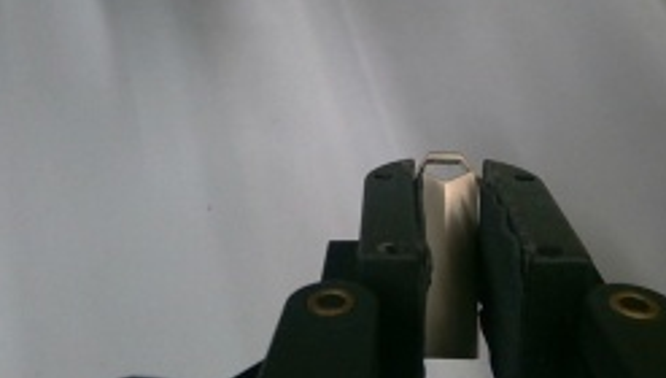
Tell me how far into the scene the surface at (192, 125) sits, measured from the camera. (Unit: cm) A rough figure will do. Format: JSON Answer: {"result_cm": 19}
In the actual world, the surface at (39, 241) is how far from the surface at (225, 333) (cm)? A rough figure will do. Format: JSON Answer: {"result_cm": 7}
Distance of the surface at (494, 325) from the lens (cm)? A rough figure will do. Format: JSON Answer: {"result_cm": 8}
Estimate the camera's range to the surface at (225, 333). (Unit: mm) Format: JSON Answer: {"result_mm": 167}
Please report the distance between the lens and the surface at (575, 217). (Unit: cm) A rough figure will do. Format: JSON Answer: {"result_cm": 16}
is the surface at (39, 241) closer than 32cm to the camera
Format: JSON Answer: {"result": true}
